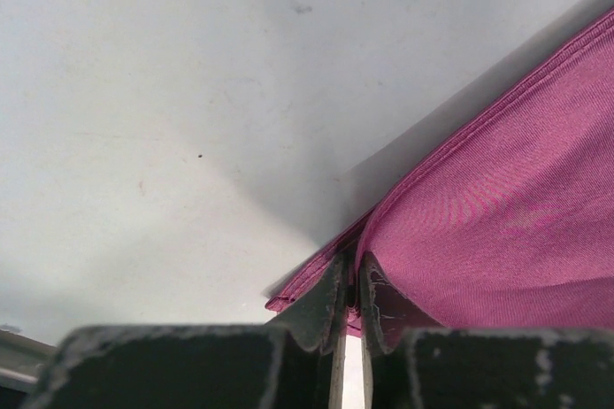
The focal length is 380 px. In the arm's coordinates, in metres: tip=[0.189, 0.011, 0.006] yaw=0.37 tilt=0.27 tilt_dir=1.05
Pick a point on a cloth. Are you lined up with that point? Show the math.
Cloth: at (548, 204)
Going straight down, the gripper lands at: (354, 259)
Offset right in the image ≈ 0.078 m
Offset up in the image ≈ 0.016 m
Image right, in the arm's axes = (cos(yaw), sin(yaw)) = (cos(0.37), sin(0.37)) = (0.932, 0.362)
Image up, in the arm's axes = (-sin(yaw), cos(yaw)) = (-0.362, 0.932)
Move = offset right × image right + offset up × image up = 0.078 × (0.932, 0.362) + 0.016 × (-0.362, 0.932) = (0.067, 0.043) m
Goal = tip + move = (0.189, 0.011) + (0.067, 0.043) = (0.256, 0.054) m
Length of the move = √(0.067² + 0.043²) = 0.080 m
Lined up (within 0.02 m)? 0.080 ≥ 0.02, so no
